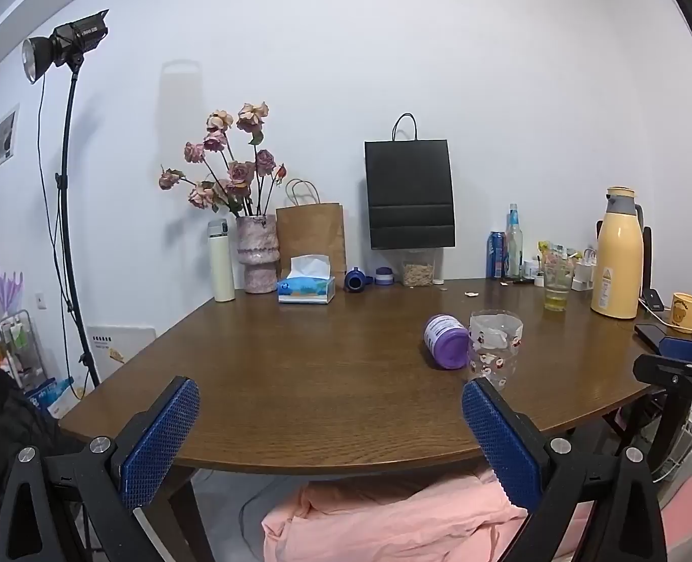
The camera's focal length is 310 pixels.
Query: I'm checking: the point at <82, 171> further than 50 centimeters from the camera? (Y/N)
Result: Y
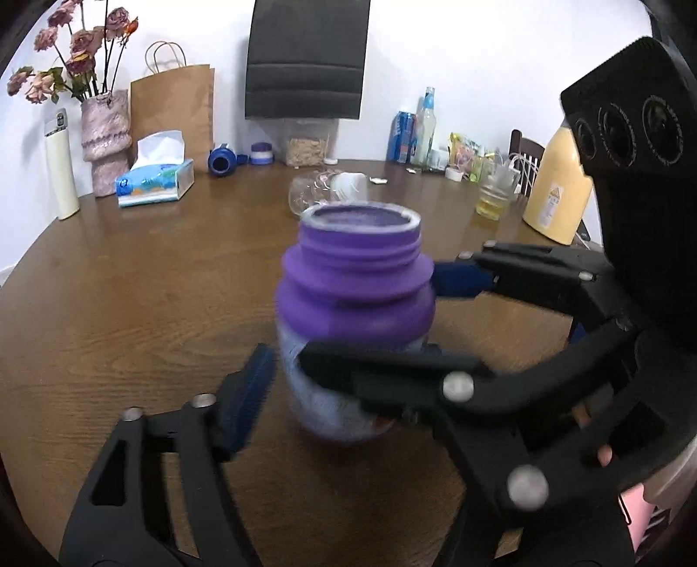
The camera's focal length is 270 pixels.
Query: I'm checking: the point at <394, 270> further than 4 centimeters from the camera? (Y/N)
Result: Y
